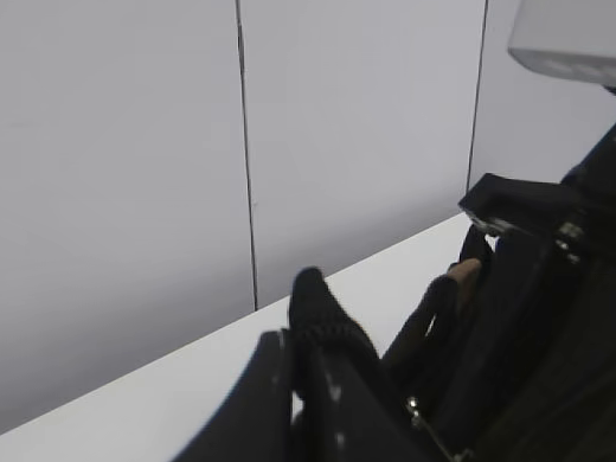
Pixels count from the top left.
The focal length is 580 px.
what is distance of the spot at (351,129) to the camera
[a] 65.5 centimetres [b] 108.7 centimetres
a

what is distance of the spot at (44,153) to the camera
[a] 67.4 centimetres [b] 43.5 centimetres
b

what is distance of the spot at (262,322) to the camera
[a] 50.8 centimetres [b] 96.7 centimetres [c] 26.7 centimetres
a

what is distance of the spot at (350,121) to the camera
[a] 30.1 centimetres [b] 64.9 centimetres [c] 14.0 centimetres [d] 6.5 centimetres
b

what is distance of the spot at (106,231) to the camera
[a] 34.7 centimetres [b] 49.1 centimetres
b

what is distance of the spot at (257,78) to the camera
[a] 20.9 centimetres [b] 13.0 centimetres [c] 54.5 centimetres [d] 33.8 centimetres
c

